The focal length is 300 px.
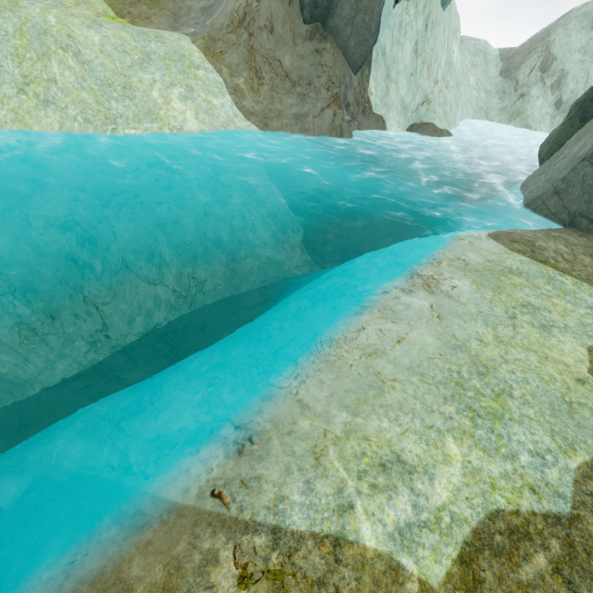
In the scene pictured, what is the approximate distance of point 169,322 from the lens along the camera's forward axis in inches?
533

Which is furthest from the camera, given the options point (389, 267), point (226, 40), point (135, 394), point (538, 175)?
point (226, 40)

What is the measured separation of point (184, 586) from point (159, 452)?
1.86 metres

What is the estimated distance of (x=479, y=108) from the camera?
35031mm

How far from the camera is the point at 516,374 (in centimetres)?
560

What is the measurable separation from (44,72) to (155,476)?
16.4m

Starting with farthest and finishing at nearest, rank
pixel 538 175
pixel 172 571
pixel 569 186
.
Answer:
pixel 538 175 → pixel 569 186 → pixel 172 571

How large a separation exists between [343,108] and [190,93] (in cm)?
964

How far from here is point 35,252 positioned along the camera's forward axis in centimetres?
1062

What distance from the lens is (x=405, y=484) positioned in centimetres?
379

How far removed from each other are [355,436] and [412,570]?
1.46m

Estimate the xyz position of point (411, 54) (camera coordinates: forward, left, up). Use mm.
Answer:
(22156, -8620, 18106)

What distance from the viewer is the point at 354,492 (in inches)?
143

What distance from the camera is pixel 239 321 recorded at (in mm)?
12641

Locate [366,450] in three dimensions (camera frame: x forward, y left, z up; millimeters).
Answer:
(4074, -961, -2120)

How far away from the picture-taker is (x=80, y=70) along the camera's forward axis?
12.8 metres

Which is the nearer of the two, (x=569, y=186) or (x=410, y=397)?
(x=410, y=397)

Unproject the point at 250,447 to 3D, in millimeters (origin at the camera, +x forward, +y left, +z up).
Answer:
(4137, 640, -2114)

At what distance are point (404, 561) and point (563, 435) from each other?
3598 millimetres

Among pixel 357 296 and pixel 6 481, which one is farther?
pixel 357 296

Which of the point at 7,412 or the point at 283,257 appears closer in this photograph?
the point at 7,412

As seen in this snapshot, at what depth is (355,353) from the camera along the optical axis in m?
5.60

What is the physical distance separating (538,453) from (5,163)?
17812 millimetres
